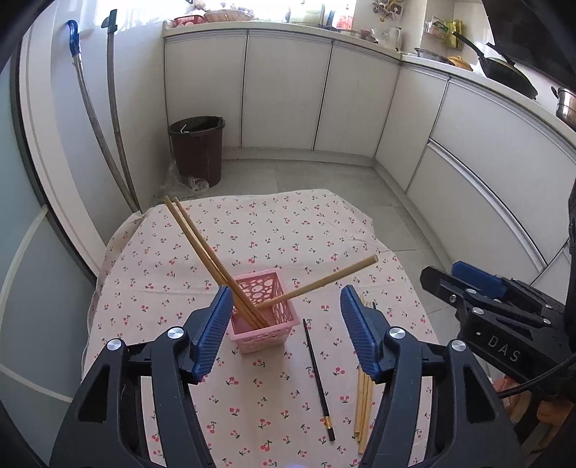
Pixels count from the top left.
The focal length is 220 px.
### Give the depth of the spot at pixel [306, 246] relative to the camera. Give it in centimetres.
Its depth is about 43.5 cm.

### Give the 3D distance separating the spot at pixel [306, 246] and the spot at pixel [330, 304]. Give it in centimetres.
Around 12.7 cm, point to point.

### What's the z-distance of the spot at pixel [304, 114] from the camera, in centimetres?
The camera is 103.5 cm from the spot at pixel [304, 114].

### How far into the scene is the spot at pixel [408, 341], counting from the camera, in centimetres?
The depth is 7.1 cm.

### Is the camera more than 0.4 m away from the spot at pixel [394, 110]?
yes

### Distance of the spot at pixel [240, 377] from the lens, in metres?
Roughly 0.256 m from the viewpoint.

